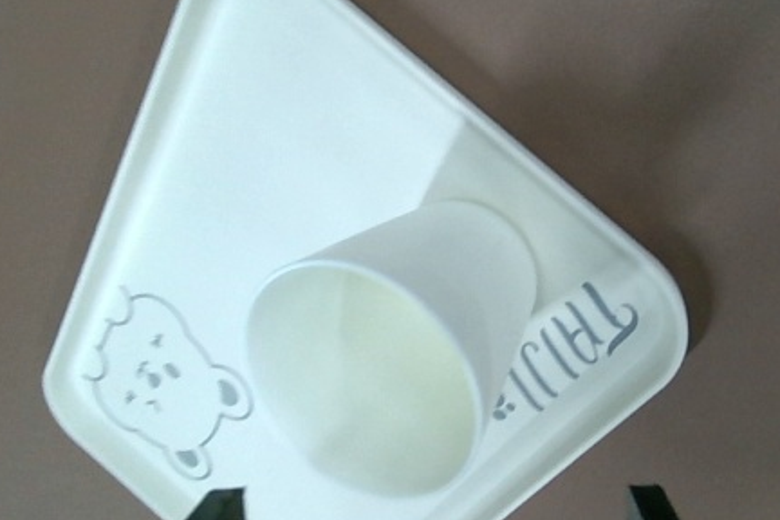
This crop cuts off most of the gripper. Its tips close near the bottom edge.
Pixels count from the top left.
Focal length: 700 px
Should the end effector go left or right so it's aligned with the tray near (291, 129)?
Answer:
Left.
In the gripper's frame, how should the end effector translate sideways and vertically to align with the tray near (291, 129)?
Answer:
Left 6.0 cm; up 9.2 cm.
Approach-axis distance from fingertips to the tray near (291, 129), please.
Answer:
11.0 cm.
